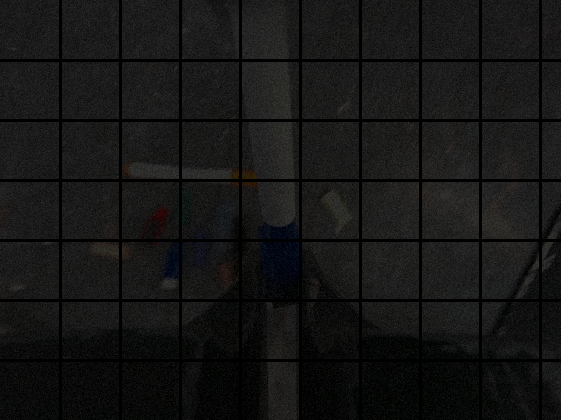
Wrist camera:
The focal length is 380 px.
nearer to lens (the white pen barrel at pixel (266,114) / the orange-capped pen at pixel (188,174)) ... white pen barrel
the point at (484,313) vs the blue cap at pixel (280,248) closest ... blue cap at pixel (280,248)
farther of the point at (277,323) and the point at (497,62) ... point at (497,62)
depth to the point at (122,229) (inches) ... 13.2
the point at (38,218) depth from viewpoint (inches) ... 13.3
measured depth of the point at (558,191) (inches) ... 13.1
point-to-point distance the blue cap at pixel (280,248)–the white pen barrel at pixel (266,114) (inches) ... 1.8
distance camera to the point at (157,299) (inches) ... 13.1
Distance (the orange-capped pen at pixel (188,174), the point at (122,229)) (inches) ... 3.0
